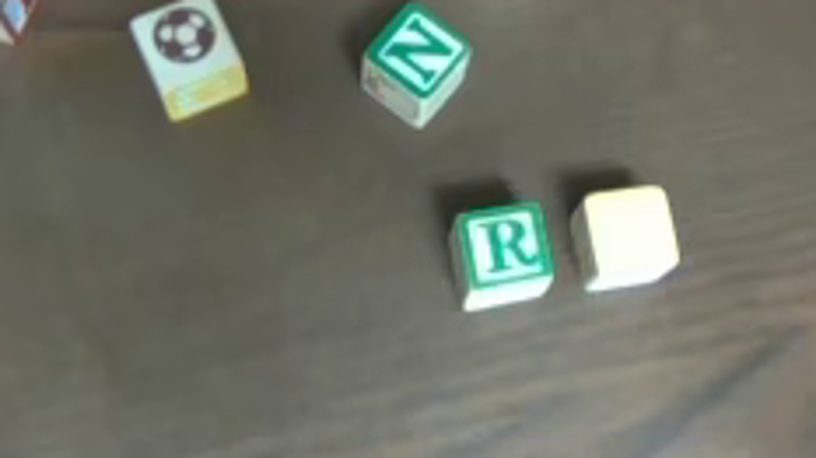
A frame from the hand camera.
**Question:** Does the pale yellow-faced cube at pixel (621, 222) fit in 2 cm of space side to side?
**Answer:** nope

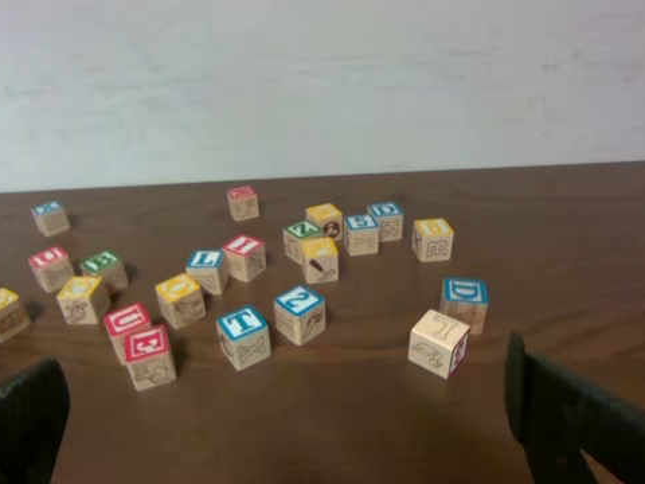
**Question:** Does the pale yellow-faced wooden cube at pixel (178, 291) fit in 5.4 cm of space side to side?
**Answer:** yep

